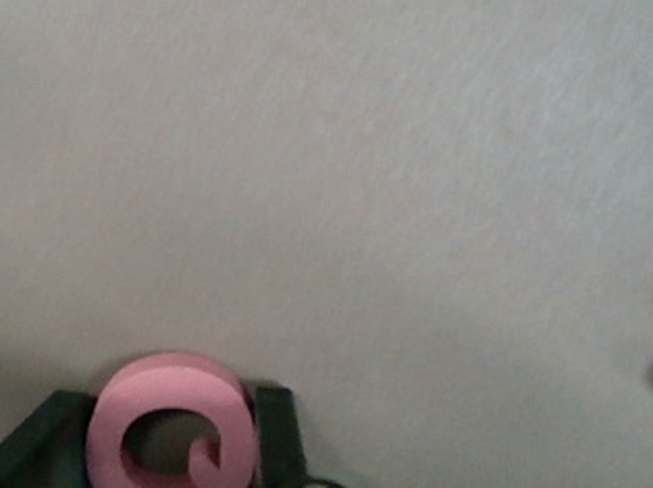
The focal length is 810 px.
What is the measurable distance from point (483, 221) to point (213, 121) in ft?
0.185

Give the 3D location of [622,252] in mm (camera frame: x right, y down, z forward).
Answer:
(58, 1, 171)

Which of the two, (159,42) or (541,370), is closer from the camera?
(159,42)

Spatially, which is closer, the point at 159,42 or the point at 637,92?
the point at 159,42

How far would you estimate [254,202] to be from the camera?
15.4cm

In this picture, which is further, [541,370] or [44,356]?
[541,370]

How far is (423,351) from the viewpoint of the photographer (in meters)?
0.167

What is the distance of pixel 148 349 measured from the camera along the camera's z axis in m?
0.155

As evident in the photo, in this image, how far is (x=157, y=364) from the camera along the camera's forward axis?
0.485ft

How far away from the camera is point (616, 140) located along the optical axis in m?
0.166

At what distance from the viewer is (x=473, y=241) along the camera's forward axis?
0.164 meters

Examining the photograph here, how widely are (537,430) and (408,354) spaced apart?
3.2cm

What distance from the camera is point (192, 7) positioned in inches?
5.66

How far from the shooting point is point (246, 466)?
0.495 ft

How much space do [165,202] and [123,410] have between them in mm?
38

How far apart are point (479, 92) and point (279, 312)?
0.057 metres

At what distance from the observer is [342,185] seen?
15.6 centimetres

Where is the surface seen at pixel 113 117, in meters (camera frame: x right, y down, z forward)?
(-0.040, -0.023, 0.145)

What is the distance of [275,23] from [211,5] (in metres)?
0.013

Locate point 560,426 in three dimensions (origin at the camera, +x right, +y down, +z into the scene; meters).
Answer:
(0.046, 0.036, 0.176)

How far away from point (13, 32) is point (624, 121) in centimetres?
11.9
